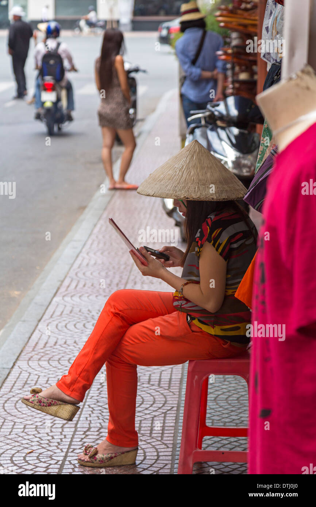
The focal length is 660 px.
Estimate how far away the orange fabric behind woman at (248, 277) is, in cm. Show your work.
Edges: (257, 251), (250, 309)
True span ≈ 21.4 cm
Span in pixels = √((257 - 250)² + (309 - 251)²) = 58 px
Distance from the camera = focal length · true span / span in pixels = 660 · 21.4 / 58 = 243.5 cm
